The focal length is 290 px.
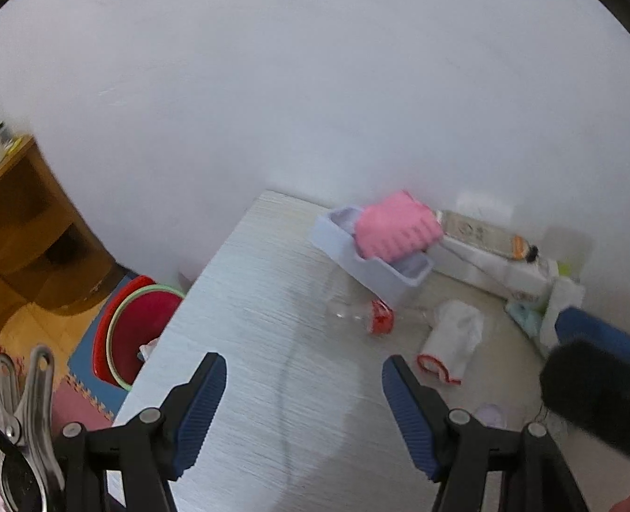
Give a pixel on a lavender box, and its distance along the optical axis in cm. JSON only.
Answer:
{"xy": [375, 264], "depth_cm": 23.6}

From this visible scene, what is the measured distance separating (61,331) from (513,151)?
1.637 meters

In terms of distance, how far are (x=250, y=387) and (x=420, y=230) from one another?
204mm

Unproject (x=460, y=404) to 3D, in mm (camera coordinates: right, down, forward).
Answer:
(132, 128, 207)

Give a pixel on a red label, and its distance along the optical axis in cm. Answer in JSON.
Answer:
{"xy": [382, 318], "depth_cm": 23.2}

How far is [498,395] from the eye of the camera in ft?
0.689

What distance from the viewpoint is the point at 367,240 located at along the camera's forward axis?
10.48 inches

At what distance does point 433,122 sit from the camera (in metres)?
0.222

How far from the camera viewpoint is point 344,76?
0.722 feet

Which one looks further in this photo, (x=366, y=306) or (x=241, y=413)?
(x=366, y=306)

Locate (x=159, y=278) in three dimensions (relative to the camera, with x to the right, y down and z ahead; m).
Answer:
(-0.556, 0.071, 0.919)

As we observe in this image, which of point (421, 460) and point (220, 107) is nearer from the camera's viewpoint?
point (421, 460)

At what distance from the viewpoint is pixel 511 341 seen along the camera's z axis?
0.802 ft

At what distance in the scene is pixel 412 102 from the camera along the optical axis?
0.217m

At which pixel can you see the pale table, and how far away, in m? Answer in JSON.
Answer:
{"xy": [244, 339], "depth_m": 0.241}

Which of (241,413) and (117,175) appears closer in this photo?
(241,413)

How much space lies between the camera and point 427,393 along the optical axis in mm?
76

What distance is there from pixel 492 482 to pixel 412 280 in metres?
0.210

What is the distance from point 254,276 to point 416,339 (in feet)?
0.551

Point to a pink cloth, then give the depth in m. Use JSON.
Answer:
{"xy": [396, 233], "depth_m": 0.258}

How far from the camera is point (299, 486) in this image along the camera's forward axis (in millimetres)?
168

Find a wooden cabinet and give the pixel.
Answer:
(19, 226)
